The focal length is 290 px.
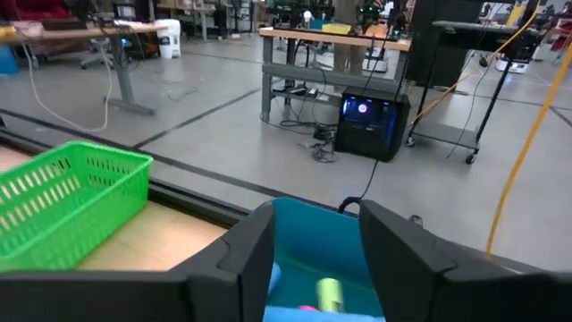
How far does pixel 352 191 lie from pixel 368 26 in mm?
1540

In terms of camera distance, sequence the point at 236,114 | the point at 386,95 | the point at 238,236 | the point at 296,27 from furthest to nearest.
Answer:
the point at 236,114 > the point at 296,27 > the point at 386,95 > the point at 238,236

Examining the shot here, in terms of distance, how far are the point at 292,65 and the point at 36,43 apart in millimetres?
1781

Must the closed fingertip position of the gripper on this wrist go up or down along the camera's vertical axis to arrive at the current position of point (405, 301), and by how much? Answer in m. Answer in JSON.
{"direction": "down", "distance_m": 0.017}

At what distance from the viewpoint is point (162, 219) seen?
310 mm

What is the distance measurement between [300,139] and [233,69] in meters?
2.542

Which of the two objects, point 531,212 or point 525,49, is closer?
point 531,212

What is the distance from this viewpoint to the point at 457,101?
11.324 feet

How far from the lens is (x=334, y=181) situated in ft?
6.337

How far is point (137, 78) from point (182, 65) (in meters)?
0.925

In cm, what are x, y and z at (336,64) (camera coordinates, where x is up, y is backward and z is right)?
(89.3, -264.9, 45.1)

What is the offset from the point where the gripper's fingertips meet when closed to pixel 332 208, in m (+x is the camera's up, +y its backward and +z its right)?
(-0.252, -1.561, 0.252)

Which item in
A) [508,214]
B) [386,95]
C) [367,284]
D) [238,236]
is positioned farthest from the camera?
[386,95]

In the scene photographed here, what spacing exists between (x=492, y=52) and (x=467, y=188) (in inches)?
40.81

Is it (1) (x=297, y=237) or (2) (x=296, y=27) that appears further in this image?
(2) (x=296, y=27)

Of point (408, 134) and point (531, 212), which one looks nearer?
point (531, 212)

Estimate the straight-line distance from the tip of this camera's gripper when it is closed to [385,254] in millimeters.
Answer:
33

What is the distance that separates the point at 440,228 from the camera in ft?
5.146

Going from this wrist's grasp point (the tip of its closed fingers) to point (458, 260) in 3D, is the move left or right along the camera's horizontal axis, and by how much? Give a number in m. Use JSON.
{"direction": "right", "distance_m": 0.026}

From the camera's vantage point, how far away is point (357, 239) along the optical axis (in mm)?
225

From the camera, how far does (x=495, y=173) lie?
2142 millimetres

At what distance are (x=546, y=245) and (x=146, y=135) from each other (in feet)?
8.951

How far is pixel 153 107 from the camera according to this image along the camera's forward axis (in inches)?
113.92

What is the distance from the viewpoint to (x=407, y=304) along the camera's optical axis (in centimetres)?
7.1

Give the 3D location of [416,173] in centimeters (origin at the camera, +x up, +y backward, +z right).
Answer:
(-8.1, -209.0, 93.5)

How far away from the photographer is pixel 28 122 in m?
2.407

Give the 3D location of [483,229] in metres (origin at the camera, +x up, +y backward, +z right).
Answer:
(-0.373, -1.582, 1.083)
